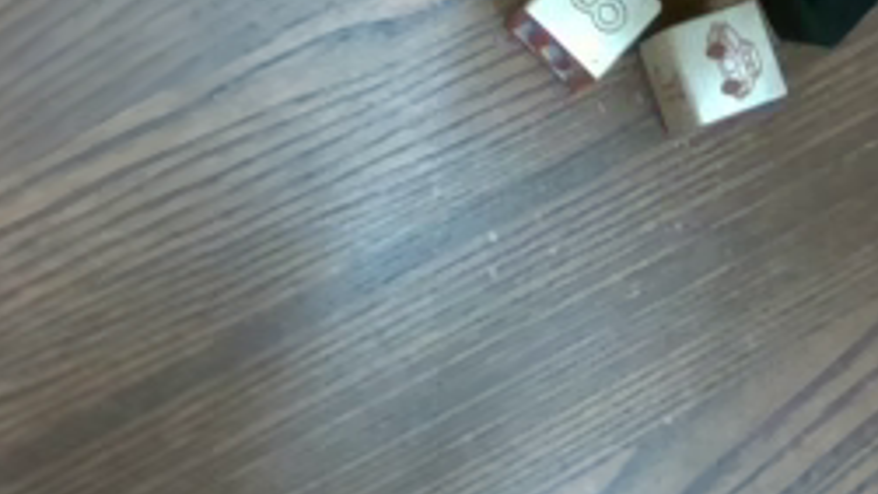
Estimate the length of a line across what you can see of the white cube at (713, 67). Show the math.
Physical size ≈ 3.0 cm
Edge pixels: (696, 18), (730, 114)
Size in the image = √((730 − 696)² + (114 − 18)²) = 102 px
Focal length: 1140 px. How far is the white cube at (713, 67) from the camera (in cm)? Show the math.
Depth = focal length × physical size ÷ size in the image = 1140 × 3.0 ÷ 102 = 33.5 cm
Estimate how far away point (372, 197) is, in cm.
35.0
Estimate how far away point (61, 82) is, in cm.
34.0
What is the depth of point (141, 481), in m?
0.34
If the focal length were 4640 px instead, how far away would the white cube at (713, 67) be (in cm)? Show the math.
Depth = focal length × physical size ÷ size in the image = 4640 × 3.0 ÷ 102 = 136.5 cm
